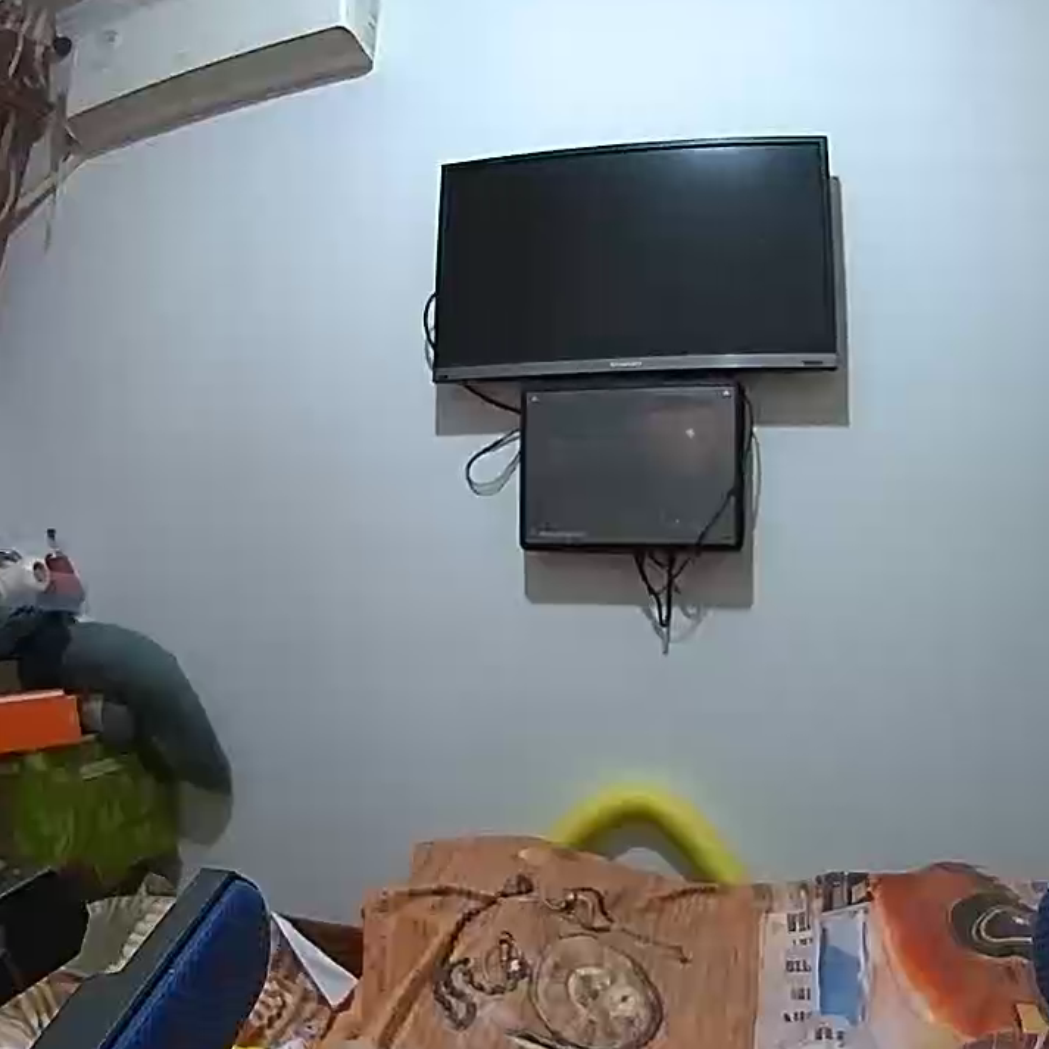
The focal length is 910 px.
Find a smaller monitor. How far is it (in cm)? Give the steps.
Location: (626, 468)
Edge pixels: (521, 469), (745, 464)
Size in pixels = sqrt((745 - 521)^2 + (469 - 464)^2) = 224 px
Physical size ≈ 39.4 cm
Depth = focal length * physical size / size in pixels = 910 * 39.4 / 224 = 160.1 cm
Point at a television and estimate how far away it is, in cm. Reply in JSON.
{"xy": [667, 256], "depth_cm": 152.2}
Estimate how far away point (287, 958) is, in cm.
110.7
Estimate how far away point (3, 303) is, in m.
1.882
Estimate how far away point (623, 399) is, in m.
1.553
